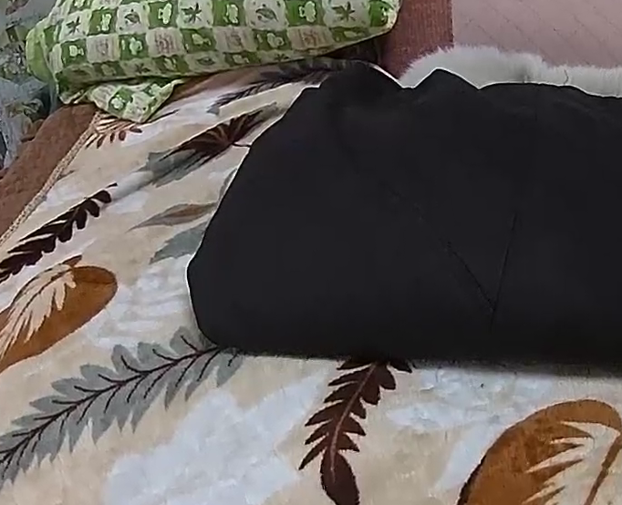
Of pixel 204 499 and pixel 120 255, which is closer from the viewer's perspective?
pixel 204 499

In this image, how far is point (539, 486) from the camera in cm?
22.0

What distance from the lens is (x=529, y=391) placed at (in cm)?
27.2

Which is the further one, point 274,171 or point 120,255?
point 120,255

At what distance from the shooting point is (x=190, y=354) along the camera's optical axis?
32.8 centimetres

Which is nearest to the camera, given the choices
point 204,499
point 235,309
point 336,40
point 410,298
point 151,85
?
point 204,499

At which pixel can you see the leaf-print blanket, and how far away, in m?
[243, 472], 0.250 m

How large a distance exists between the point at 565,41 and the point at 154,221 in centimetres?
53.8

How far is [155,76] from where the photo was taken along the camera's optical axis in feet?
2.440

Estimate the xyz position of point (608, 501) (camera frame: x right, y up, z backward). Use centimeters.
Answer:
(13.0, -10.5, -20.2)

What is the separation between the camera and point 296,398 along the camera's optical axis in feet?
0.940

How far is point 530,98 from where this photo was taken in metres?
0.346

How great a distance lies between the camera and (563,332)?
252 mm

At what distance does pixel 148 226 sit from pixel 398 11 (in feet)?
1.399

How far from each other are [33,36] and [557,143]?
0.824 metres

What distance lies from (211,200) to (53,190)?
0.835 feet

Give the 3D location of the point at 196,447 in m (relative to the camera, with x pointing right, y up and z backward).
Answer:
(-0.060, -0.096, -0.269)

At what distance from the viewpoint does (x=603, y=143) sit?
0.965 ft
